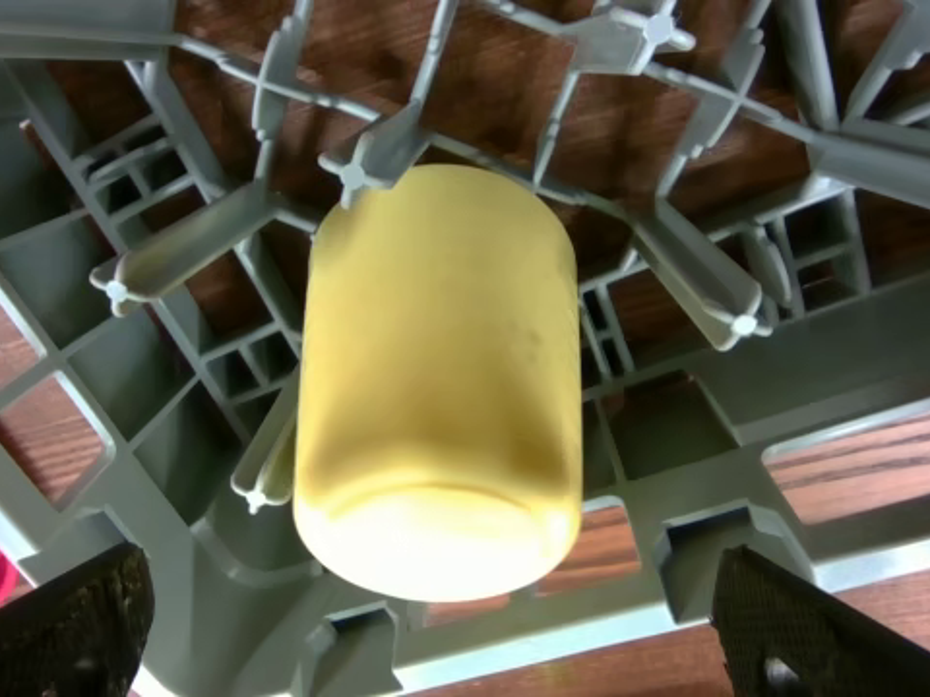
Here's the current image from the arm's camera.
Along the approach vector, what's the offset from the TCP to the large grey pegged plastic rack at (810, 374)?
0.079 meters

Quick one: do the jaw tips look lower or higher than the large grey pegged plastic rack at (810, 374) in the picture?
Lower

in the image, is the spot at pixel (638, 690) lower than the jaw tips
Yes

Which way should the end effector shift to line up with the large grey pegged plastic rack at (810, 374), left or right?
Right

